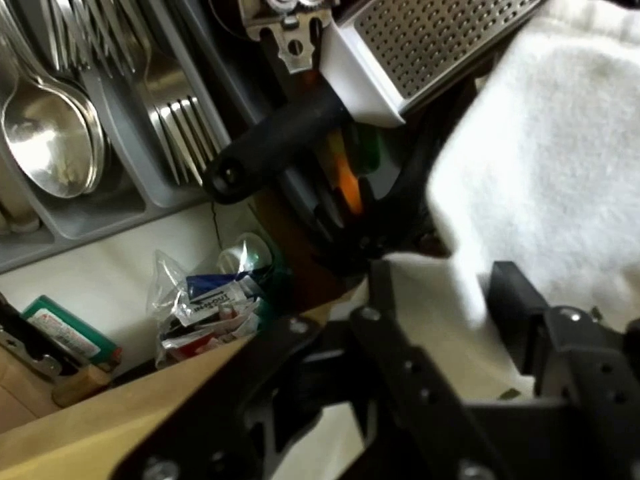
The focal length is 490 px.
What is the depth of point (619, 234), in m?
0.17
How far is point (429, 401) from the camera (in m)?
0.09
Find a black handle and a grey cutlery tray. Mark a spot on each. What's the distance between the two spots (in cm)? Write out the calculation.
Black handle: pixel (257, 157), depth: about 26.8 cm
Grey cutlery tray: pixel (138, 195), depth: about 31.7 cm
Offset in the image plane: about 8.8 cm
Depth offset = 31.7 - 26.8 = 4.9 cm
Straight-line distance = sqrt(offset in the image plane^2 + depth offset^2) = sqrt(8.8^2 + 4.9^2) = 10.1 cm
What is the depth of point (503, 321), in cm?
15.6
